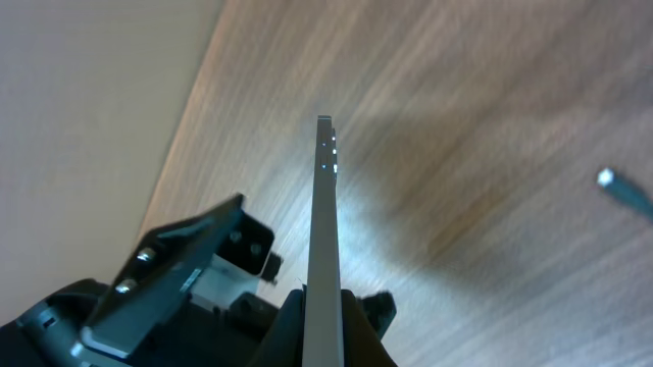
What's the as-the-crow-flies distance from the point at (145, 43) to the point at (318, 279) in centimeters? Return JSON. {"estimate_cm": 42.3}
Less than 100 cm from the camera: is that where the point at (257, 205) is? Return JSON. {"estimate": true}
Estimate the camera's range to the point at (145, 43). (in centimeters) Return JSON. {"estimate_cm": 39.4}
Distance between the point at (551, 273) and the point at (423, 109) please
(in centimeters) Return JSON. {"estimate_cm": 17.2}
In the actual world, the point at (517, 262) is how far from the point at (213, 216) in centimeters? Return JSON. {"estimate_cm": 25.5}
What's the range from the camera to the point at (551, 273) in centimeters? Return JSON. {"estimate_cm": 26.5}
How far from the camera would you say the point at (213, 216) is in centimeters? Return JSON. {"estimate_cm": 14.6}
How far does the camera sit from the point at (423, 109) in centimeters? Return JSON. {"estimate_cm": 30.2}
